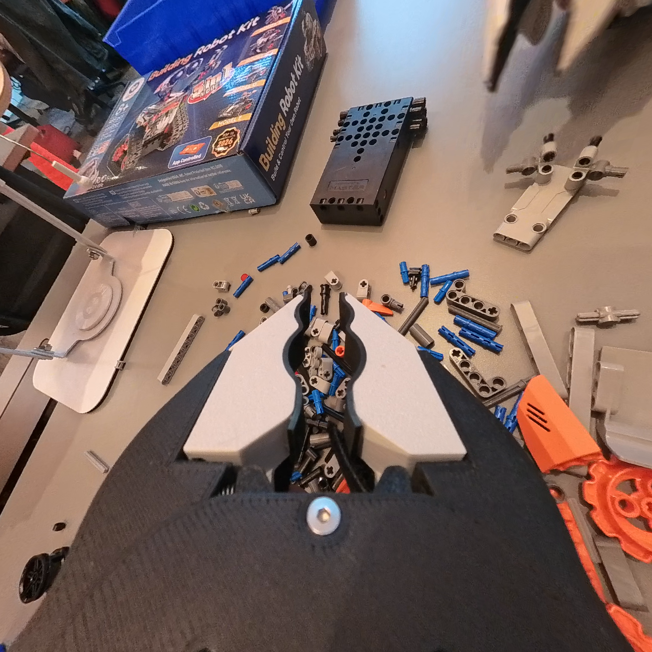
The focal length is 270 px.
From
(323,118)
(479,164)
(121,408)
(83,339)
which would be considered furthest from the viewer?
(83,339)

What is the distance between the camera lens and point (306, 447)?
18.0 centimetres

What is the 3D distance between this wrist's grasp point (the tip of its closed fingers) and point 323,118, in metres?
0.252

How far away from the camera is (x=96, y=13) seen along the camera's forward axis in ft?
6.422

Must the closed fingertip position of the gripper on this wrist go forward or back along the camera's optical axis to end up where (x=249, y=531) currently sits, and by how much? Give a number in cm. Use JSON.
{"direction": "back", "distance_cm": 10.5}

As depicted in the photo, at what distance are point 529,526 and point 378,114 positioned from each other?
27.6 centimetres

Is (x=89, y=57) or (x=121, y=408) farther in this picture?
(x=89, y=57)

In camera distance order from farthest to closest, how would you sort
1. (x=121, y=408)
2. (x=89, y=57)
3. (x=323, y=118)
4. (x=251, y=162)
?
(x=89, y=57), (x=323, y=118), (x=121, y=408), (x=251, y=162)

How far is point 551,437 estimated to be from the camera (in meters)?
0.123

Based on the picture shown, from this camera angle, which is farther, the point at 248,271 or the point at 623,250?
the point at 248,271

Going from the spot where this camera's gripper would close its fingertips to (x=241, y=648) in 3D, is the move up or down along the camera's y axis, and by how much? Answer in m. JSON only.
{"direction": "down", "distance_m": 0.058}

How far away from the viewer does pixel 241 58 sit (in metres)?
0.283

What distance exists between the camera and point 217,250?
293 millimetres

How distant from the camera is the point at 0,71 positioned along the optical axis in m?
0.223

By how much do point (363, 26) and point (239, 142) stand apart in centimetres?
24.4

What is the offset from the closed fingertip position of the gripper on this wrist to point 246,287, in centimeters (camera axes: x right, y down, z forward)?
(-7.5, -2.0, 10.3)

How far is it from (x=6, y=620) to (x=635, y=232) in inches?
21.72

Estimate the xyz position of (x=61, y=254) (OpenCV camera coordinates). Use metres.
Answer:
(-0.990, -0.266, 1.024)

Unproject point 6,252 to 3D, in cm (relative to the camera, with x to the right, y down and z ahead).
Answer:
(-107.0, -24.5, 91.6)

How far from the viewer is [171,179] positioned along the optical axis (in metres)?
0.277

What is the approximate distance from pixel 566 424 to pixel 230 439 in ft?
0.464

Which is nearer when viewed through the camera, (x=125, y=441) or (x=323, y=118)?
(x=125, y=441)

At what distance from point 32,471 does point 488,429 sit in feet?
1.444

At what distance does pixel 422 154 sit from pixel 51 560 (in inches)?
17.59

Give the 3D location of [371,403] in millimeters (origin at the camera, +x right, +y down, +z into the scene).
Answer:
(12, 21, 75)

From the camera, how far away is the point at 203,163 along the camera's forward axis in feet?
0.811

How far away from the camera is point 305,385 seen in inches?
7.52
